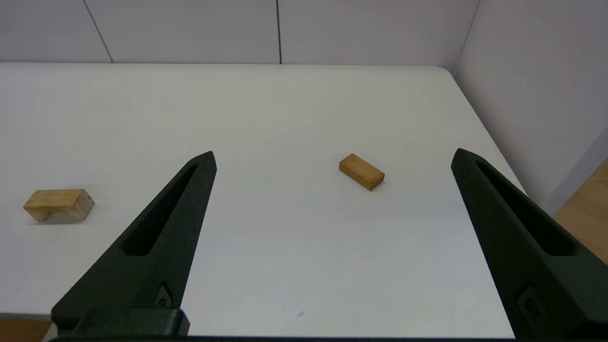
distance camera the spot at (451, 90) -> The depth is 58.4 cm.
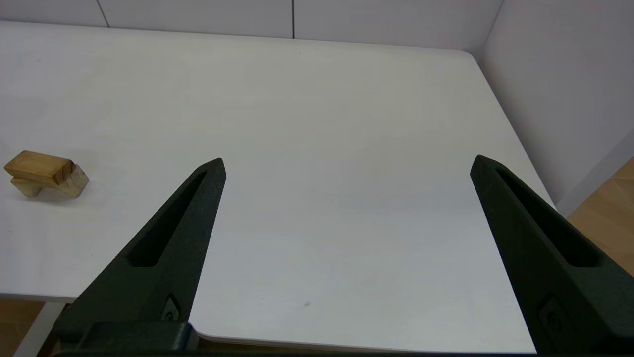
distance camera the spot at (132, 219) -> The depth is 33.4 cm.
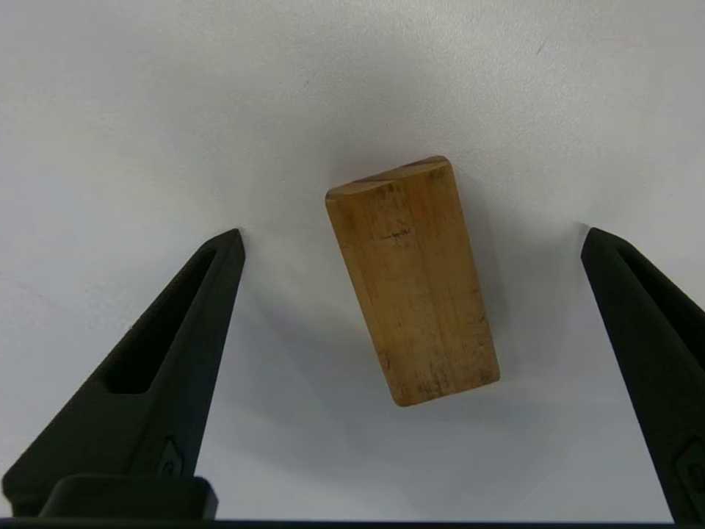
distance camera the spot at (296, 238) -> The depth is 13.8 cm.
